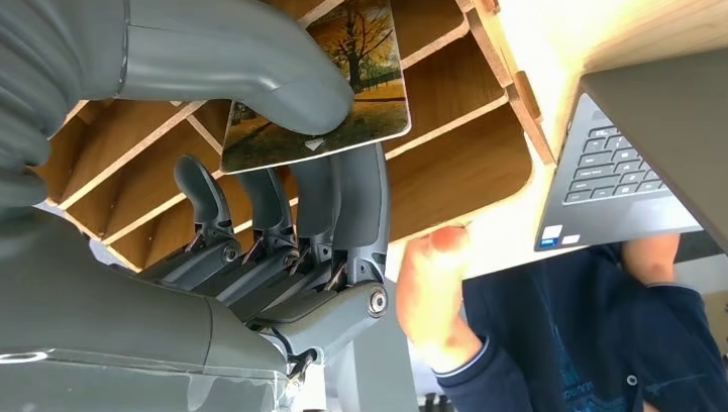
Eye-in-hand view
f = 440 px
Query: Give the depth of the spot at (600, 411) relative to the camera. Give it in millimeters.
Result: 461 millimeters
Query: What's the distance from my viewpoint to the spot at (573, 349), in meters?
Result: 0.50 meters
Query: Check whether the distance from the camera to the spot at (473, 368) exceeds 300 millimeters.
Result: yes
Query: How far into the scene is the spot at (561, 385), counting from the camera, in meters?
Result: 0.47 meters
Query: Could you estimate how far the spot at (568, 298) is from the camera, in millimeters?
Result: 541 millimeters
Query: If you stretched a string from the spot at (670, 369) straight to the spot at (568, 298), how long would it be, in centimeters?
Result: 13 centimeters
